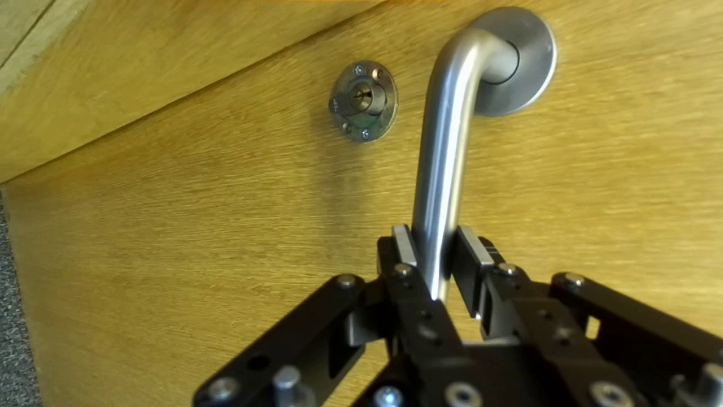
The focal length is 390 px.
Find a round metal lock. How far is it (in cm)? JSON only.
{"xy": [362, 100], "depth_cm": 21.5}
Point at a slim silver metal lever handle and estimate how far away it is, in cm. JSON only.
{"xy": [478, 57], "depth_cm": 15.1}
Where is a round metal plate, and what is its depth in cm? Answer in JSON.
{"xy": [513, 23], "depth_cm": 18.0}
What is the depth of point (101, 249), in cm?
52.0
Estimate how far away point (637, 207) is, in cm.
16.4
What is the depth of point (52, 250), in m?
0.650
